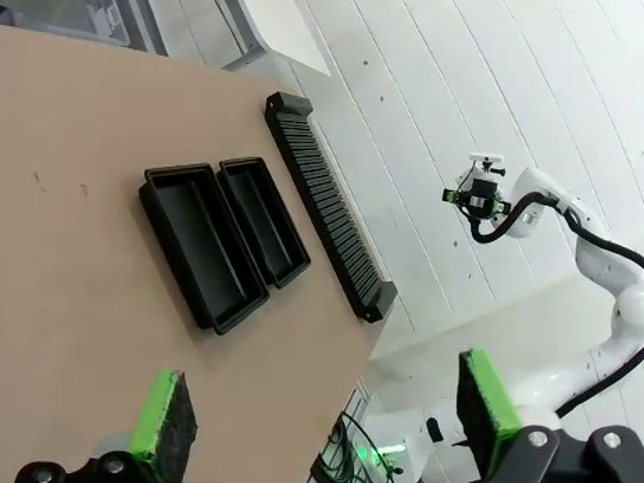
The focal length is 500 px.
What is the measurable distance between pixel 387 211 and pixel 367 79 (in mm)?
574

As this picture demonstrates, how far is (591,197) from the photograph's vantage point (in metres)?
1.847

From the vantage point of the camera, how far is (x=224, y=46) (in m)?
2.299

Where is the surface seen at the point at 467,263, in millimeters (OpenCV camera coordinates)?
(610, 94, 2060)

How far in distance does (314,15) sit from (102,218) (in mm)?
1915

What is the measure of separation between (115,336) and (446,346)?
6.238 ft

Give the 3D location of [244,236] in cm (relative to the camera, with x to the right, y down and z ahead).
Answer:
(-10.1, -0.6, 65.4)

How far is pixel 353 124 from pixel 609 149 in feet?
3.596

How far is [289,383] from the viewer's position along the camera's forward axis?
0.648m

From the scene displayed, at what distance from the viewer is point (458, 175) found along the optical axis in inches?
79.13

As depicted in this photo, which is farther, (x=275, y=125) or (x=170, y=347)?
(x=275, y=125)

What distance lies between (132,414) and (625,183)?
201.5 centimetres

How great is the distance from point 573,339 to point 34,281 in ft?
6.916

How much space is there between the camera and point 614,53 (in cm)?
171.5

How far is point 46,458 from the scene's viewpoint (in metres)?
0.300

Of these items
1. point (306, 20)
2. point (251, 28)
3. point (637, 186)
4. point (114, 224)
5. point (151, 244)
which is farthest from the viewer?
point (306, 20)

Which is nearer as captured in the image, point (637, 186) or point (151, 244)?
point (151, 244)

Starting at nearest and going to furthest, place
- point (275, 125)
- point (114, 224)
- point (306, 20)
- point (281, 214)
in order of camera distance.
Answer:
point (114, 224) < point (281, 214) < point (275, 125) < point (306, 20)

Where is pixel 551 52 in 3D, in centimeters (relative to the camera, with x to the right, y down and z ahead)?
(93.6, -76.7, 180.2)

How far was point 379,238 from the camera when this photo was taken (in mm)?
2160

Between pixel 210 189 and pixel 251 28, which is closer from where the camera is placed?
pixel 210 189

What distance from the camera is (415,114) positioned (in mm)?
2026

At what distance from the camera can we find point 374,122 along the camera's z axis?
6.846ft
